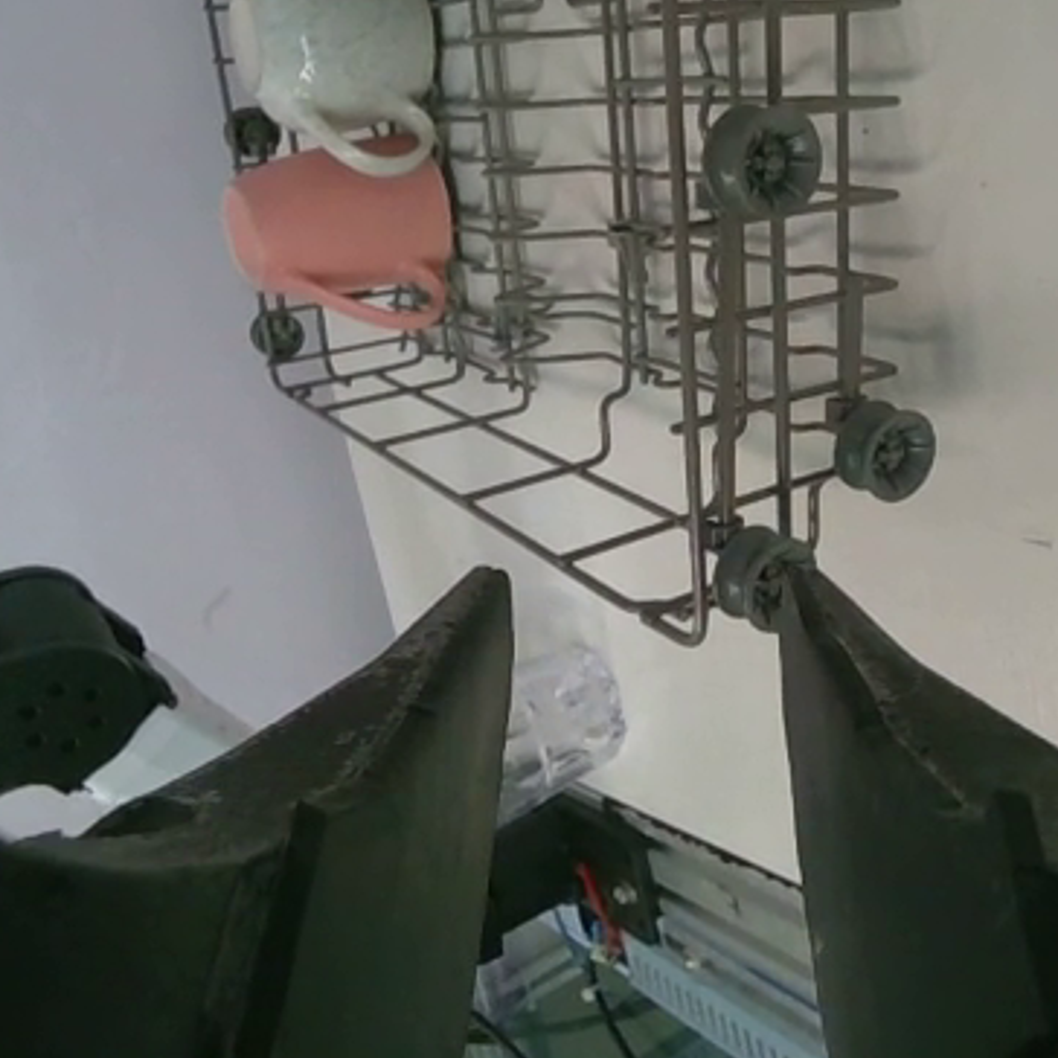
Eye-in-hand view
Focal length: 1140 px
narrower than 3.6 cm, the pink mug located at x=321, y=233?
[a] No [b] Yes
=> a
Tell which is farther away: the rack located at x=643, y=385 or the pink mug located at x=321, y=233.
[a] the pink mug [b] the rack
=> a
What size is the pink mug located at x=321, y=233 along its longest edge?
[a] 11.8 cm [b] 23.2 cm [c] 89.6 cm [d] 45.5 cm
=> a
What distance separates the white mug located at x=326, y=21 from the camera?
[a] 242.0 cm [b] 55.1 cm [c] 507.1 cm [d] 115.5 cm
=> b
